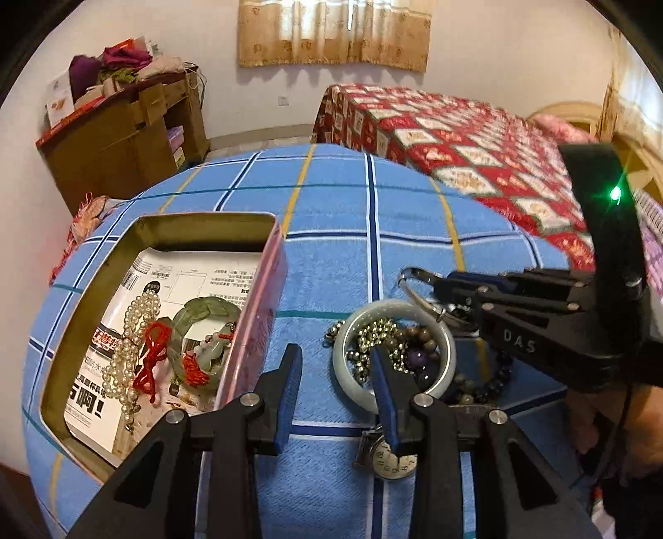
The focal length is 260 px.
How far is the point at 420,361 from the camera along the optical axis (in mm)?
138

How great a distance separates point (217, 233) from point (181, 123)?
5.768 feet

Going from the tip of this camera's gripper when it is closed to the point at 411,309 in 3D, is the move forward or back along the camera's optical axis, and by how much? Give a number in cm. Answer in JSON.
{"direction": "forward", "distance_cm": 2.1}

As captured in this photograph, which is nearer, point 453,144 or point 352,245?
point 352,245

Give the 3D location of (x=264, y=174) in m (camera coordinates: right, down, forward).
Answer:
(-0.085, -0.135, 0.280)

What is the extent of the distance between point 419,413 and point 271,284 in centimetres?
11.8

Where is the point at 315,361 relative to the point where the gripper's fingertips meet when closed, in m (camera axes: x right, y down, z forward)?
(-0.011, 0.013, 0.025)

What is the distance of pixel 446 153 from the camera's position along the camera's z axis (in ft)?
1.30

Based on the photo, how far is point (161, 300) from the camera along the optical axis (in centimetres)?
17.7

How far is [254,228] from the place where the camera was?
0.18 meters

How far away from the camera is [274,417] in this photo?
0.232 ft

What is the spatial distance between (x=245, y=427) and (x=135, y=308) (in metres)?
0.17

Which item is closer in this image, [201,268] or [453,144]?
[201,268]

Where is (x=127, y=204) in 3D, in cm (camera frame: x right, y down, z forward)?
(-28.6, -11.3, 25.3)

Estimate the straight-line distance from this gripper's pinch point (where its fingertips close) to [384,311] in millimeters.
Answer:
42

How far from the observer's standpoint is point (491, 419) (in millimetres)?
61

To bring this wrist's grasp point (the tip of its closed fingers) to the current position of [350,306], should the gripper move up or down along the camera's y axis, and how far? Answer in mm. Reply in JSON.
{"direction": "up", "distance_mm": 20}

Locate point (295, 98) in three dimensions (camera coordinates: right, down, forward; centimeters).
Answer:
(-31.3, -150.8, 163.6)

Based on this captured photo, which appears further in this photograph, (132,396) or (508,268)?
(508,268)

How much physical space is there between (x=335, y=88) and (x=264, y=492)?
127.1cm

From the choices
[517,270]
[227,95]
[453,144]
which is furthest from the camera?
[227,95]

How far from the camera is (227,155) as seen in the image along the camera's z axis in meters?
1.69

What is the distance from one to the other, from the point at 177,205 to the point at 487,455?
0.33 meters

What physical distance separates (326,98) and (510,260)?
125.5cm

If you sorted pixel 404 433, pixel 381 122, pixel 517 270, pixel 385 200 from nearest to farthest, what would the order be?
pixel 404 433 → pixel 517 270 → pixel 385 200 → pixel 381 122

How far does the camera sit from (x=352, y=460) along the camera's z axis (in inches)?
4.60

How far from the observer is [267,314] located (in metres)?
0.15
